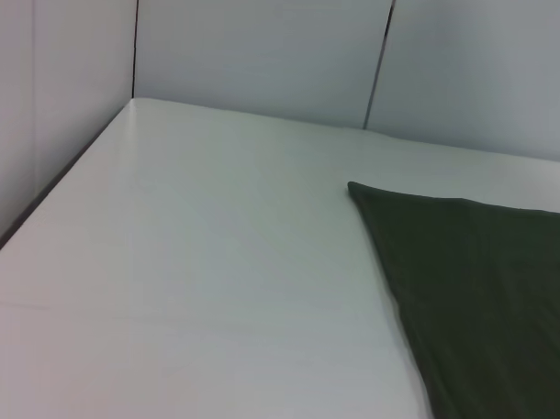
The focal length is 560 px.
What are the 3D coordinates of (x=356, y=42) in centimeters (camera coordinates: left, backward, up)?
(-12.0, -88.1, 26.2)

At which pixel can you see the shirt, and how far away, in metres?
[487, 282], 0.498 metres

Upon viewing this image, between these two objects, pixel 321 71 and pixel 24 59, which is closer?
pixel 24 59

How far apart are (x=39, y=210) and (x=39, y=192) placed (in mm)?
104

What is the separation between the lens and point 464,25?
2.875ft

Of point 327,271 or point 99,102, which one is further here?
point 99,102

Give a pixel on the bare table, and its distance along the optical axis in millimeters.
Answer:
[203, 265], 451 millimeters

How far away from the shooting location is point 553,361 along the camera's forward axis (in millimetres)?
404

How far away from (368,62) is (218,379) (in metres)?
0.676

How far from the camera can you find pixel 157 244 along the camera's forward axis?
1.547 ft

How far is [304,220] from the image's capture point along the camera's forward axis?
565 millimetres

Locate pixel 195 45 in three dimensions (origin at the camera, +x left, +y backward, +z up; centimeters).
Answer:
(13.2, -87.7, 25.7)

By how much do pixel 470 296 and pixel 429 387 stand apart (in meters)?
0.136

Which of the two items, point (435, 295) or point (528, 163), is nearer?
point (435, 295)

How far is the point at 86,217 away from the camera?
0.497 m

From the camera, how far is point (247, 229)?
0.525 metres

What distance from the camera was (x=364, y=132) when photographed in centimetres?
91.9

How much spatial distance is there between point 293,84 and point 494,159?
13.40 inches

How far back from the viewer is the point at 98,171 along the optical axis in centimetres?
59.5
